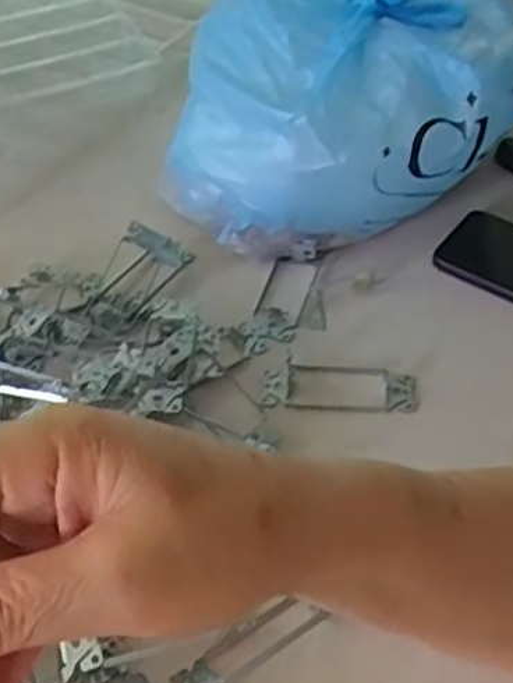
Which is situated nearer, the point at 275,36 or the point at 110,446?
the point at 110,446

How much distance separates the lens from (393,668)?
43.7 cm

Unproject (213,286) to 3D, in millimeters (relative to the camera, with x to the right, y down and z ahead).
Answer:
(-35, -45, 676)

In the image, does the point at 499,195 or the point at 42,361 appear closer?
the point at 42,361

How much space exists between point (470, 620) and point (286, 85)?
16.53 inches

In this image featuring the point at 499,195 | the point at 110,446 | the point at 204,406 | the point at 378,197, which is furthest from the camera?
the point at 499,195

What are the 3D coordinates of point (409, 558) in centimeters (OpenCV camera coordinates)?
(5.6, 7.9, 29.8)

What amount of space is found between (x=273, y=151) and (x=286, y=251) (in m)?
0.097

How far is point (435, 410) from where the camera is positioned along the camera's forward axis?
0.557 meters

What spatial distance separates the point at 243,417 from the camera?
21.22 inches

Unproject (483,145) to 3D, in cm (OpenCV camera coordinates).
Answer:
(16.6, -14.4, 60.4)

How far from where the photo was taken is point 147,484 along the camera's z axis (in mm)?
232

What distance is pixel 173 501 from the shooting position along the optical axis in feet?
0.760

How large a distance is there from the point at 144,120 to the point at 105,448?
25.23 inches

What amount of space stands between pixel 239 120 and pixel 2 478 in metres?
0.440

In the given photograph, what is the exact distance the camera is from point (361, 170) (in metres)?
0.582

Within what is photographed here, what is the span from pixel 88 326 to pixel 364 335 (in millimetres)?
201

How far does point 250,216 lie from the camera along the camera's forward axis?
63.9 cm

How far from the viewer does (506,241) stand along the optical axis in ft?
2.265

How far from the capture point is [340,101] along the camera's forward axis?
0.589 metres

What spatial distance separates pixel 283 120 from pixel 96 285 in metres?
0.197

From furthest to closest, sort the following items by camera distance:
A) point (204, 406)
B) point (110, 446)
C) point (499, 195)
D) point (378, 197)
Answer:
1. point (499, 195)
2. point (378, 197)
3. point (204, 406)
4. point (110, 446)

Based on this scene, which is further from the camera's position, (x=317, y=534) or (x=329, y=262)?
(x=329, y=262)
